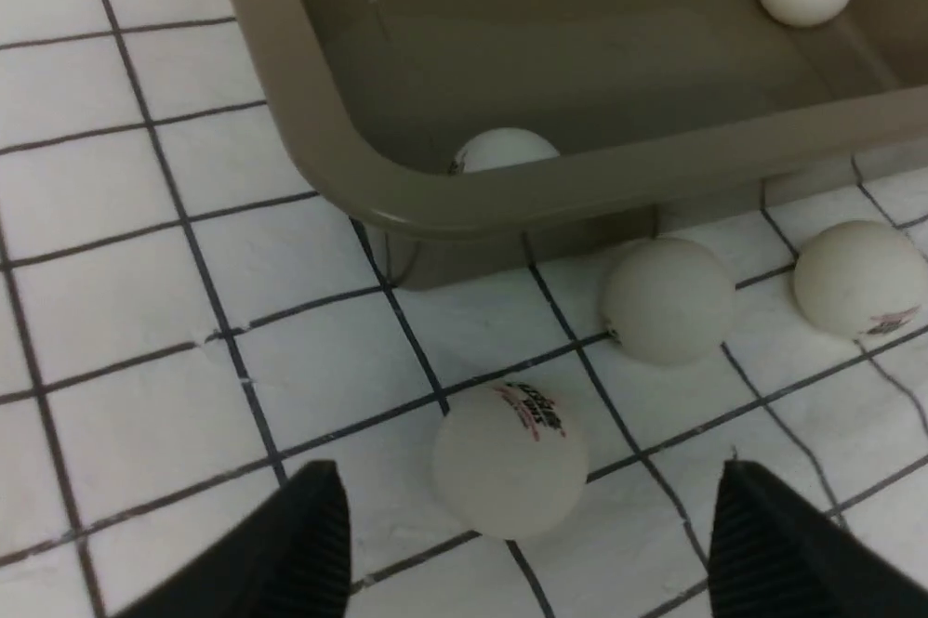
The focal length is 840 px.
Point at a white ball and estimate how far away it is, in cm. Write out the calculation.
Pixel: (510, 446)
Edges: (438, 434), (581, 489)
Apparent size = √((581 - 438)² + (489 - 434)²) = 153 px
Actual size ≈ 4.1 cm
Distance from the camera = focal length · actual size / apparent size = 840 · 4.1 / 153 = 22.5 cm
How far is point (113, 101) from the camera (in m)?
0.28
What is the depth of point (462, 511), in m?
0.23
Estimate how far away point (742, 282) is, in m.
0.31
